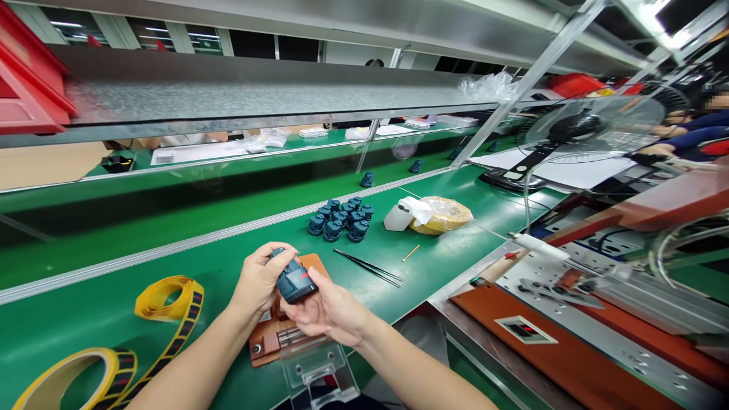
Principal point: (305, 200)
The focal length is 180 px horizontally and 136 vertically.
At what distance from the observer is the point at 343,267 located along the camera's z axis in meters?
0.432

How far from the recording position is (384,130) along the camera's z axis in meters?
1.462

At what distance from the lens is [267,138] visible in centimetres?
119.6

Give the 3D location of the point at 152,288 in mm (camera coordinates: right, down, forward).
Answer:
(-291, 222, 343)

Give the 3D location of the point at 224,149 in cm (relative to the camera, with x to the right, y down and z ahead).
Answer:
(-52.2, -44.5, 117.4)

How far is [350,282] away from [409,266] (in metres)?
0.169

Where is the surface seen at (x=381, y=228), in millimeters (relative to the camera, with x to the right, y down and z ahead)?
(240, 115, 562)

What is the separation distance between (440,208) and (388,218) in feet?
0.457

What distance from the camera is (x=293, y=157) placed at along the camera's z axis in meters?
1.347

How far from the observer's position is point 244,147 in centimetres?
111.9

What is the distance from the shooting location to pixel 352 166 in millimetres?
2117

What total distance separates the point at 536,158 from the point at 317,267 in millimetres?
1032

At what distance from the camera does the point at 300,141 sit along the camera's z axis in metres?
1.376

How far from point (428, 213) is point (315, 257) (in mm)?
313

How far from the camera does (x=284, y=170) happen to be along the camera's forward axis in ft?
4.614

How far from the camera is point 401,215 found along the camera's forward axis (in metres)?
0.506

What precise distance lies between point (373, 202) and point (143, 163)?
45.51 inches
